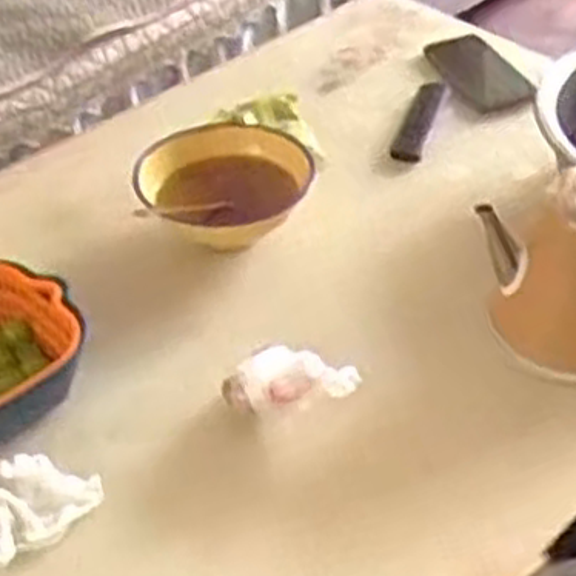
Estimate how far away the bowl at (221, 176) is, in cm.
106.9
